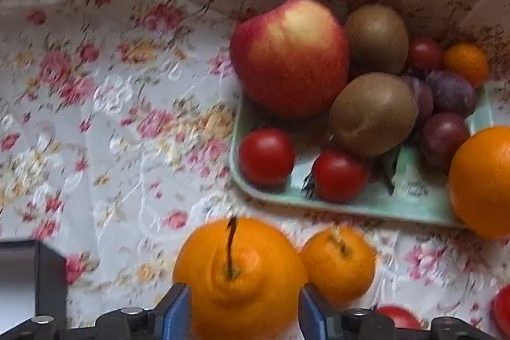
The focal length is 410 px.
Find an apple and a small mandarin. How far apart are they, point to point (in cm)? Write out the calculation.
Apple: at (291, 59), depth ≈ 21.7 cm
Small mandarin: at (337, 256), depth ≈ 20.7 cm
Offset across the image ≈ 10.9 cm
Depth offset = 21.7 - 20.7 = 1.0 cm
Total distance = √(offset across the image² + depth offset²) = √(10.9² + 1.0²) = 10.9 cm
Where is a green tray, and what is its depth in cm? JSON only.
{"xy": [354, 206], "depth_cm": 25.0}
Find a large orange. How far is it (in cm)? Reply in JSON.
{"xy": [502, 180], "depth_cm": 18.6}
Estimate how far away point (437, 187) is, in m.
0.257
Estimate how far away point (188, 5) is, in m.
0.291
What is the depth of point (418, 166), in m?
0.262
